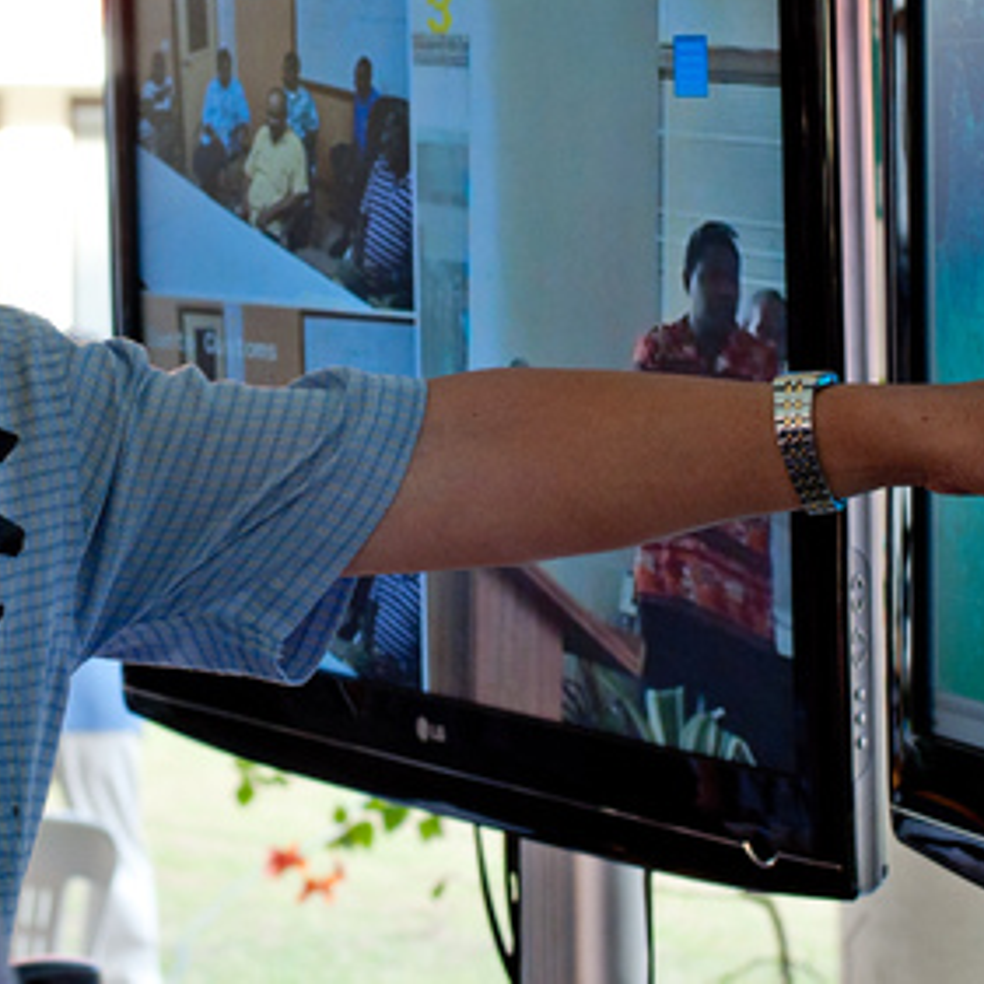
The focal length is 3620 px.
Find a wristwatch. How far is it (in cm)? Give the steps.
Pixel: (803, 439)
Edge pixels: (793, 376), (814, 513)
Apparent size = sqrt((814 - 793)^2 + (513 - 376)^2) = 139 px
Physical size ≈ 6.4 cm
Depth = focal length * physical size / apparent size = 3620 * 6.4 / 139 = 166.7 cm
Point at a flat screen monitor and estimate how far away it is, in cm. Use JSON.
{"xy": [530, 246], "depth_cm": 189.5}
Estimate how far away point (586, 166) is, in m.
1.86
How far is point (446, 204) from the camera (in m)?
1.93
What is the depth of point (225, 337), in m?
2.08
